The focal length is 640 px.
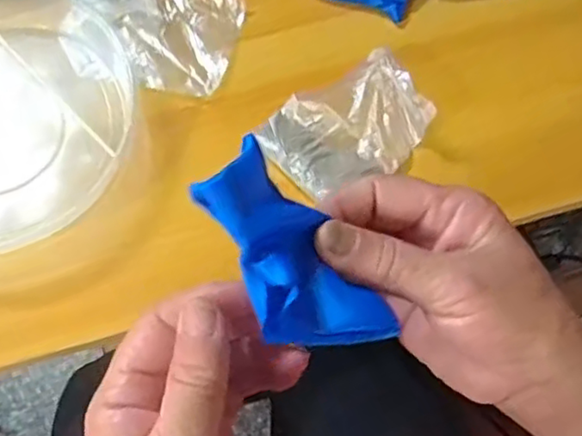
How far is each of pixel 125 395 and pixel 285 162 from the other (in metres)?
0.276

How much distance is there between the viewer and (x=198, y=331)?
0.230m

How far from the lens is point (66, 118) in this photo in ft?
1.672

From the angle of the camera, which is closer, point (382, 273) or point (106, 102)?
point (382, 273)

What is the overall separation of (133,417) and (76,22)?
402mm

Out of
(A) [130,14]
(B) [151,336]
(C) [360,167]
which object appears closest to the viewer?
(B) [151,336]

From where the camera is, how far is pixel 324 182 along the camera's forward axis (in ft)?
1.561

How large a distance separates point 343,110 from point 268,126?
0.189ft

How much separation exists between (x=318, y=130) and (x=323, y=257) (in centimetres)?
25.6

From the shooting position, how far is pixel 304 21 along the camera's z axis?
0.548 meters

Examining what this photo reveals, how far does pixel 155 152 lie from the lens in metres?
0.499

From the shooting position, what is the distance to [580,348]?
0.845 ft

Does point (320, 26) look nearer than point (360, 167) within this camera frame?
No

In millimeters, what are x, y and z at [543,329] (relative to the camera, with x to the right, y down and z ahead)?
(97, 43, 253)

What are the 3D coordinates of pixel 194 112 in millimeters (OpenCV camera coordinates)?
(-76, -82, 505)

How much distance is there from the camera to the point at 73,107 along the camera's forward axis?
0.512 meters

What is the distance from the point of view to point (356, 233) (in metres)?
0.258

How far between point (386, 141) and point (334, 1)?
0.142m

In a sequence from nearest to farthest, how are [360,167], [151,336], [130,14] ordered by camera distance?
[151,336]
[360,167]
[130,14]

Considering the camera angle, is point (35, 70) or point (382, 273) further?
point (35, 70)

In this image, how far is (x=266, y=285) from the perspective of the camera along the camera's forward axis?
0.229 meters

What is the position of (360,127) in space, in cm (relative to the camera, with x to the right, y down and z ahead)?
(5.1, -6.7, 49.5)

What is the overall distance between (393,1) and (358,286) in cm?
36.4
